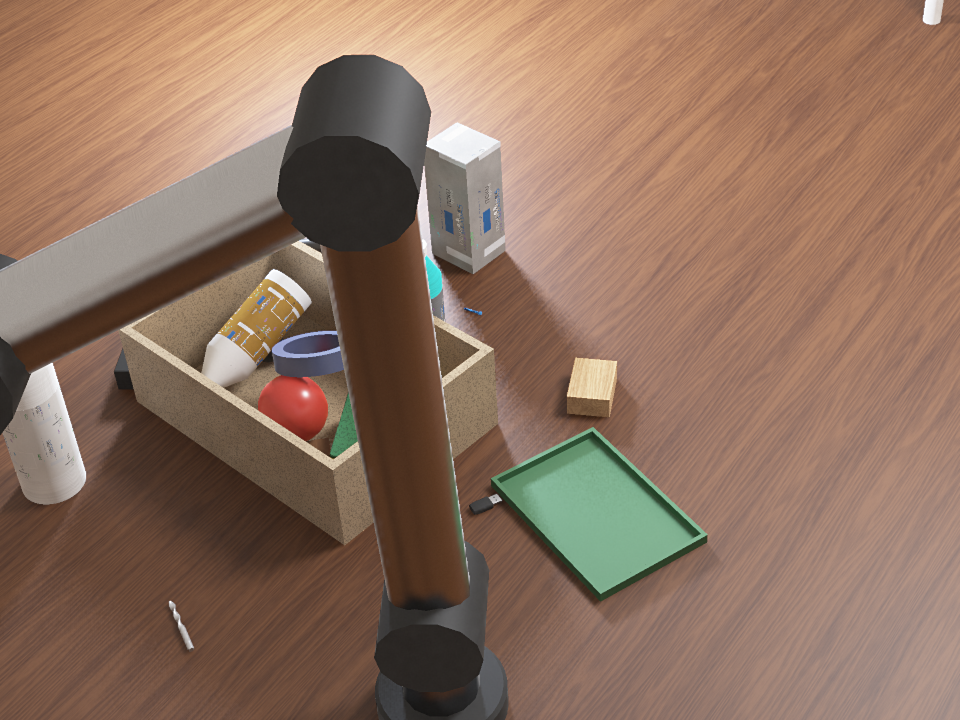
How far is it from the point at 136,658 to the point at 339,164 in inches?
30.34

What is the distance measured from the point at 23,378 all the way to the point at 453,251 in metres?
1.038

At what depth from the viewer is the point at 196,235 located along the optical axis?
1122mm

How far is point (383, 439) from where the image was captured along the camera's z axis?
4.247 feet

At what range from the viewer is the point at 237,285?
200.0cm

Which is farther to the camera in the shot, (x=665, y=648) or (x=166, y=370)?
(x=166, y=370)

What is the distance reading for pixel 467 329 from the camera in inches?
80.43

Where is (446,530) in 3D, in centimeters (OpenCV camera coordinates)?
(-3.0, 15.1, 138.1)

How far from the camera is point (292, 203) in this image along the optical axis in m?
1.119

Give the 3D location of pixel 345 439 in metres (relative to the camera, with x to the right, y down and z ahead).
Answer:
(-0.157, 0.093, 1.817)

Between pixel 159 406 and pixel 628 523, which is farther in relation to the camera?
pixel 159 406

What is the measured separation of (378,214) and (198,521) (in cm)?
78.5

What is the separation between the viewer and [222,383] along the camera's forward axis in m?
1.919

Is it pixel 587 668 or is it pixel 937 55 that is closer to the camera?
pixel 587 668

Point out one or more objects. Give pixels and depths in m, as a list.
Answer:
- bottle (254,329): 1.918 m
- plug (484,504): 1.791 m

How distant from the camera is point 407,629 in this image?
142.7cm

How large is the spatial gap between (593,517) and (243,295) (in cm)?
56.3

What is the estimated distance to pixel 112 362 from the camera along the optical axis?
2028mm
